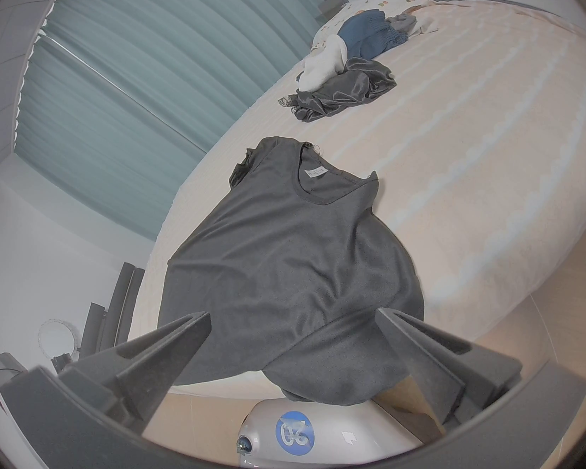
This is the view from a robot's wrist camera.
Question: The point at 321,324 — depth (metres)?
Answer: 0.162 metres

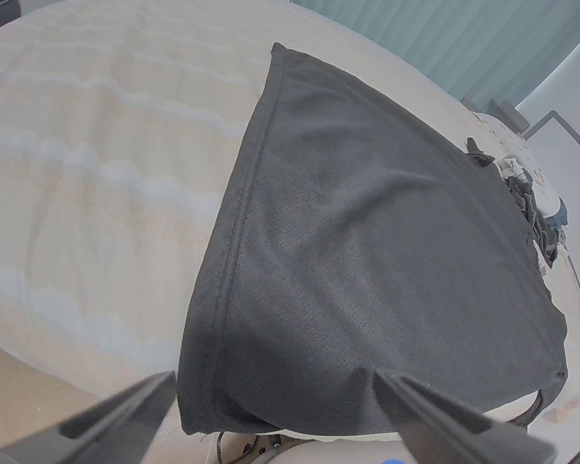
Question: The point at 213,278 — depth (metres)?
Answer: 0.099 metres

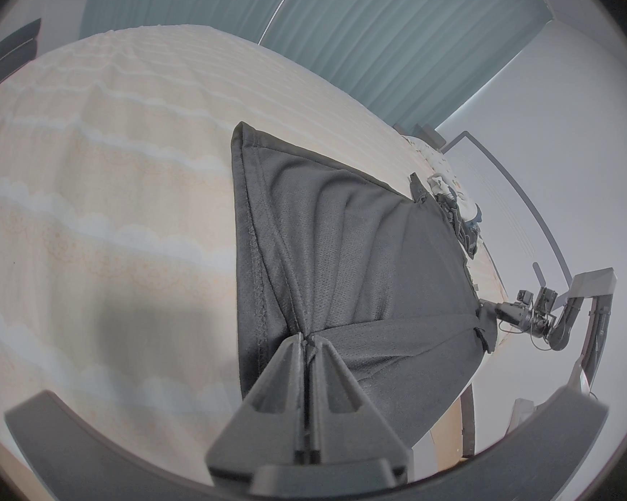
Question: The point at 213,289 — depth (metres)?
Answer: 0.096 metres

